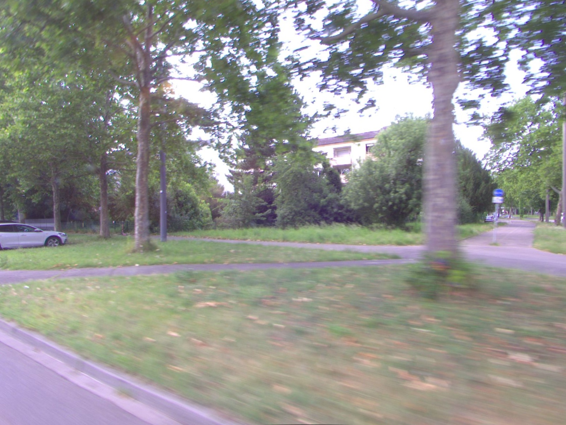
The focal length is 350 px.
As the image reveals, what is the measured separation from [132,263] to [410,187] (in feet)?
60.0

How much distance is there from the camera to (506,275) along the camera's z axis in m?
8.21

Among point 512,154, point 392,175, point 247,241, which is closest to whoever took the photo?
point 247,241

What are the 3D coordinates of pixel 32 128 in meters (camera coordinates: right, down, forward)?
(-12.51, -4.03, 18.35)

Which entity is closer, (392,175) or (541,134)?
(392,175)

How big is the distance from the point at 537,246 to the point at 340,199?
13823 millimetres

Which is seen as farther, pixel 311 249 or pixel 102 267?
pixel 311 249

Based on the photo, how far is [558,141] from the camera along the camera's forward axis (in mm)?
33391

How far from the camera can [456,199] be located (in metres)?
5.58

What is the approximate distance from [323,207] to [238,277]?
21.6m

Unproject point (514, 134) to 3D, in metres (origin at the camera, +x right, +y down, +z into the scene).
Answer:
(6.67, -2.17, 9.63)

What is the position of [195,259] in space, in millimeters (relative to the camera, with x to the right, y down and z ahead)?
(-2800, 1458, 11320)

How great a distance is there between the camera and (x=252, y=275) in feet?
24.9

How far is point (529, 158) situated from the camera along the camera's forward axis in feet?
118

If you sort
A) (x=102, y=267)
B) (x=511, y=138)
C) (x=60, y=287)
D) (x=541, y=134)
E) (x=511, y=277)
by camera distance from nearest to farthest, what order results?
(x=60, y=287), (x=511, y=277), (x=511, y=138), (x=102, y=267), (x=541, y=134)

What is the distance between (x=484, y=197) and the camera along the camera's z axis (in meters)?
43.5

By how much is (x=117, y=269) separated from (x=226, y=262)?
3058mm

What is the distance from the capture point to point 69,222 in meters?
46.4

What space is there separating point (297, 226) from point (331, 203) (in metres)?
3.28

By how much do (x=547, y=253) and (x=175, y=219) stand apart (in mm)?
27680

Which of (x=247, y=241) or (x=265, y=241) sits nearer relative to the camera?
(x=247, y=241)

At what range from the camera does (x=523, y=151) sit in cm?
3512

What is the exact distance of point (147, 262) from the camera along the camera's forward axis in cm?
1119
